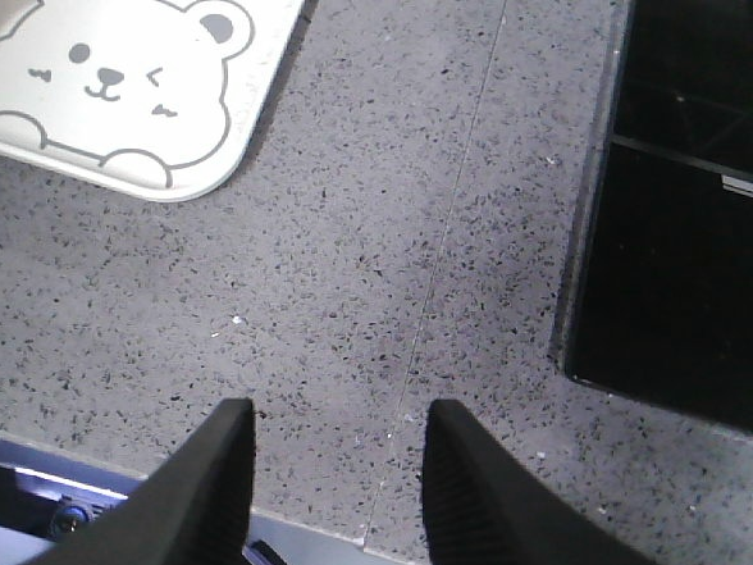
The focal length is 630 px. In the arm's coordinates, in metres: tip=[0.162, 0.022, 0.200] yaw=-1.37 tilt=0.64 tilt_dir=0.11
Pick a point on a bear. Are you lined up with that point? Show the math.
Bear: pixel (117, 82)
Where the gripper would land if lowered vertically: (319, 446)
Gap right in the picture ≈ -0.091 m
Gap up in the picture ≈ 0.150 m
Picture right, in the arm's axes = (cos(yaw), sin(yaw)) = (cos(-1.37), sin(-1.37)) = (0.199, -0.980)
Picture up, in the arm's axes = (-sin(yaw), cos(yaw)) = (0.980, 0.199)
Move = gap right × picture right + gap up × picture up = -0.091 × (0.199, -0.980) + 0.150 × (0.980, 0.199) = (0.129, 0.119) m
Target = tip + move = (0.162, 0.022) + (0.129, 0.119) = (0.291, 0.141) m
Distance to move = √(0.129² + 0.119²) = 0.176 m
Lined up (within 0.02 m)? 0.176 ≥ 0.02, so no
